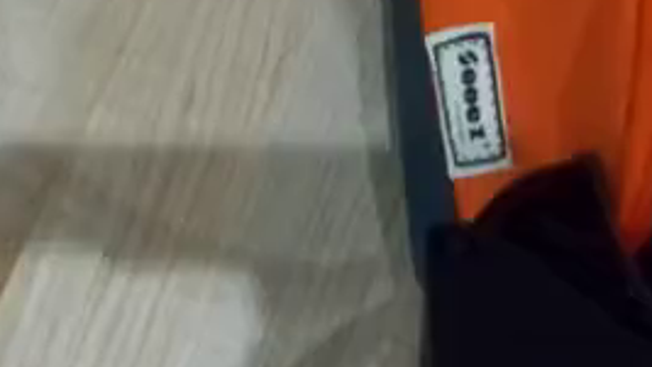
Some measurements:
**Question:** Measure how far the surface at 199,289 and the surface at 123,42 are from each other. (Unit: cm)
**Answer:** Roughly 7.2 centimetres.

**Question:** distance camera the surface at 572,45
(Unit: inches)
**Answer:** It's about 7.6 inches away.

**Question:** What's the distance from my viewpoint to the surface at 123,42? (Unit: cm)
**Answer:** Approximately 25.5 centimetres.

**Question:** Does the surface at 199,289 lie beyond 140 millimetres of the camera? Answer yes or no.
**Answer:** yes

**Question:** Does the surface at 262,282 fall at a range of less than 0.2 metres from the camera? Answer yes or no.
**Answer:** no

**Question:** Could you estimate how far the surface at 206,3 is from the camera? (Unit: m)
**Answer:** The depth is 0.260 metres.

